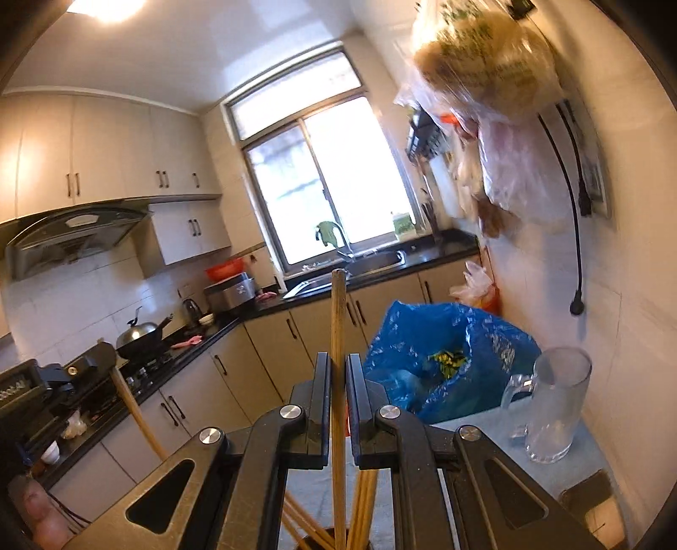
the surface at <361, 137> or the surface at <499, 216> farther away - the surface at <361, 137>
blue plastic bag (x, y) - <444, 360>
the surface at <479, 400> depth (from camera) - 43 centimetres
